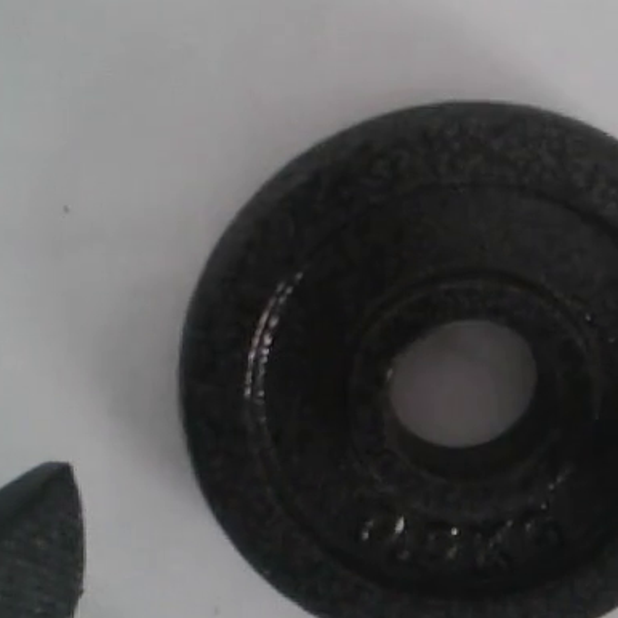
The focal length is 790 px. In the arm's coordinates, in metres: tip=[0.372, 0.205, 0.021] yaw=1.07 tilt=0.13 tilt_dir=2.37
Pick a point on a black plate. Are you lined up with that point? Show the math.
Black plate: pixel (300, 375)
Going straight down, the gripper lands at: (406, 506)
Gap right in the picture ≈ -0.016 m
Gap up in the picture ≈ 0.021 m
Picture right, in the arm's axes = (cos(yaw), sin(yaw)) = (cos(1.07), sin(1.07)) = (0.480, 0.877)
Picture up, in the arm's axes = (-sin(yaw), cos(yaw)) = (-0.877, 0.480)
Move = gap right × picture right + gap up × picture up = -0.016 × (0.480, 0.877) + 0.021 × (-0.877, 0.480) = (-0.026, -0.004) m
Goal = tip + move = (0.372, 0.205) + (-0.026, -0.004) = (0.346, 0.201) m
Distance to move = √((-0.026)² + (-0.004)²) = 0.026 m
Lined up (within 0.02 m)? 0.026 ≥ 0.02, so no
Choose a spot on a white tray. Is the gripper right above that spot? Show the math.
White tray: pixel (61, 120)
Going straight down, the gripper lands at: (406, 506)
Gap right in the picture ≈ -0.053 m
Gap up in the picture ≈ 0.058 m
Picture right, in the arm's axes = (cos(yaw), sin(yaw)) = (cos(1.07), sin(1.07)) = (0.480, 0.877)
Picture up, in the arm's axes = (-sin(yaw), cos(yaw)) = (-0.877, 0.480)
Move = gap right × picture right + gap up × picture up = -0.053 × (0.480, 0.877) + 0.058 × (-0.877, 0.480) = (-0.076, -0.019) m
Goal = tip + move = (0.372, 0.205) + (-0.076, -0.019) = (0.296, 0.186) m
Distance to move = √((-0.076)² + (-0.019)²) = 0.078 m
Lined up (within 0.02 m)? 0.078 ≥ 0.02, so no
